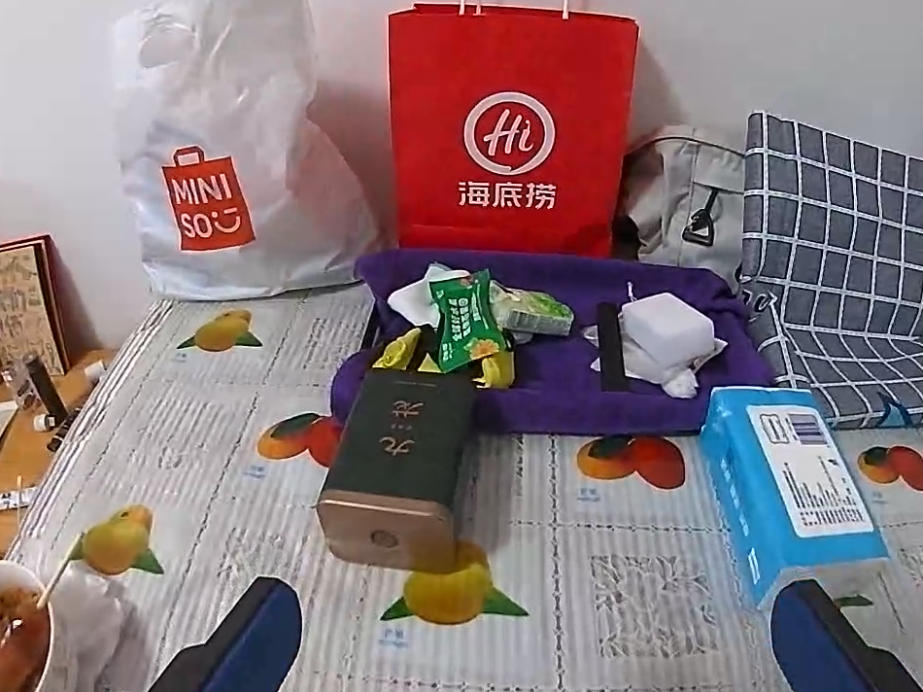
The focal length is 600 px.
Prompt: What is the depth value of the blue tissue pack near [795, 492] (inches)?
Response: Its depth is about 14 in.

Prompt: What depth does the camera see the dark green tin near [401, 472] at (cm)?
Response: The camera is 34 cm from the dark green tin near [401, 472].

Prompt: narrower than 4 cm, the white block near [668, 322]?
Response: No

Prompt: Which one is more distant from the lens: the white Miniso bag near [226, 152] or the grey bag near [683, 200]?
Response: My answer is the grey bag.

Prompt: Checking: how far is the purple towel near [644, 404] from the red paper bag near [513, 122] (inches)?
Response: Close to 11 in.

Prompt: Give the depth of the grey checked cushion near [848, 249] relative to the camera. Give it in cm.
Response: Its depth is about 54 cm.

